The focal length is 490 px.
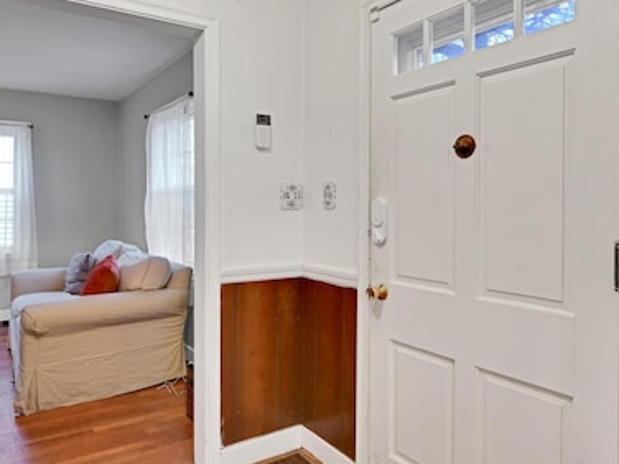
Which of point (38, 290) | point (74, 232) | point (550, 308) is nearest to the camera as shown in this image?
point (550, 308)

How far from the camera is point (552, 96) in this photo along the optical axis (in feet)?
4.77

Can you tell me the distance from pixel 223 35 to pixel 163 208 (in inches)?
93.8

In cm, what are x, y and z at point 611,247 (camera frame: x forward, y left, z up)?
(135, -79, -4)

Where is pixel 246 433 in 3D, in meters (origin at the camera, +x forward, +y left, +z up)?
(2.38, 0.31, -0.96)

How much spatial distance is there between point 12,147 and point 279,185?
399 cm

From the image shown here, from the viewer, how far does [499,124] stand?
1.58 meters

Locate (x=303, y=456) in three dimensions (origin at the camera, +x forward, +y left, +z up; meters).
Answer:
(2.47, 0.04, -1.10)

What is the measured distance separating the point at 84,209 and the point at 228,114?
391cm

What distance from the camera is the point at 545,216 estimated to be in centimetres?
149

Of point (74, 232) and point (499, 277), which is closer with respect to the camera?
point (499, 277)

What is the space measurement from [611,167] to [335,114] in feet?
3.95

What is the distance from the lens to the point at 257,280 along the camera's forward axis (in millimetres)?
2356

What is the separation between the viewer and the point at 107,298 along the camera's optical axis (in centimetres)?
310

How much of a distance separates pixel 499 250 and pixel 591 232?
29cm

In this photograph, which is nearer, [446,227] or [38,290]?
[446,227]

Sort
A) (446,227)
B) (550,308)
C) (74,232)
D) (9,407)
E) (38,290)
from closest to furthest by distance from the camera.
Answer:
(550,308), (446,227), (9,407), (38,290), (74,232)

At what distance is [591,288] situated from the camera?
139cm

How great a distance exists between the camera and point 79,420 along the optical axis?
278cm

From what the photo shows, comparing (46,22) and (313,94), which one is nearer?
(313,94)

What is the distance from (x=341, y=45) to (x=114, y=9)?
998 millimetres

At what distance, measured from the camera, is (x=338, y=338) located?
90.5 inches

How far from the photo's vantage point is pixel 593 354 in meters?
1.40
